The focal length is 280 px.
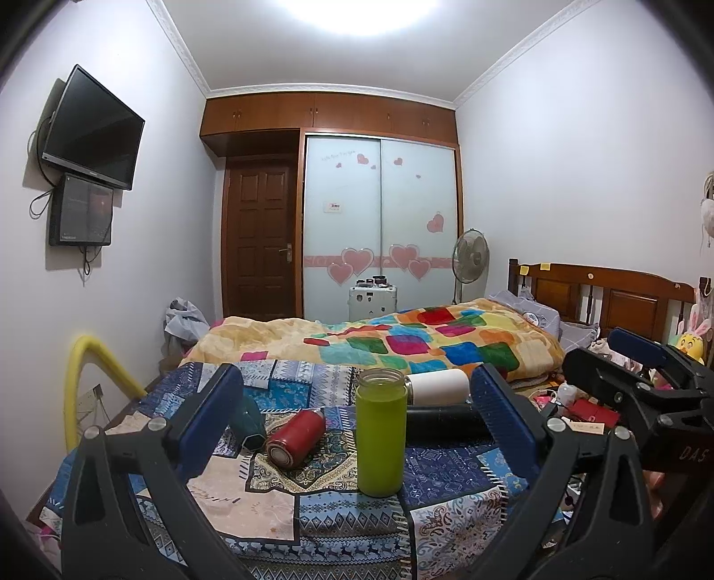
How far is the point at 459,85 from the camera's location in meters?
1.93

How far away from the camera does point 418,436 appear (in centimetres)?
40.7

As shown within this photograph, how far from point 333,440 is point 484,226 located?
7.166 feet

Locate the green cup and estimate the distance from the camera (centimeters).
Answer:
(380, 432), 27.9 centimeters

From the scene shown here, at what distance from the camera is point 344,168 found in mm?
2290

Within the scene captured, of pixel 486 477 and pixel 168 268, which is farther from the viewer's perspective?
pixel 168 268

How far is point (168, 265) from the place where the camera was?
1.72m

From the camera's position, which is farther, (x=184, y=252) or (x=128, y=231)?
(x=184, y=252)

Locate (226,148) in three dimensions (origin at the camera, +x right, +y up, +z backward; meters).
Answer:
(-1.388, 1.466, -2.388)

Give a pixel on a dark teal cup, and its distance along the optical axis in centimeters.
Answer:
(250,422), 39.4 centimeters

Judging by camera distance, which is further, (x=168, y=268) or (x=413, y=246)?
(x=413, y=246)

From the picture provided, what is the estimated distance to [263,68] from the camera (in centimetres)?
168.3

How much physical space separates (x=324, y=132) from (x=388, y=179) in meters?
0.73

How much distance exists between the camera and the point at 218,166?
8.555 feet

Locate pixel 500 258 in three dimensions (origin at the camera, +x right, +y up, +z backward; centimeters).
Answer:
(111.4, 22.4, -193.1)

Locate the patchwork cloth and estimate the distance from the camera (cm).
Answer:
(268, 504), 25.8 cm

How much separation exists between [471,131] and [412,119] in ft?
1.93

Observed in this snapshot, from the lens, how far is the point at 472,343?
103.5 cm

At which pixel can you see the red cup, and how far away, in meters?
(296, 438), 0.359 meters

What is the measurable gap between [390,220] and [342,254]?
0.52m

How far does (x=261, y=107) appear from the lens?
6.707 feet
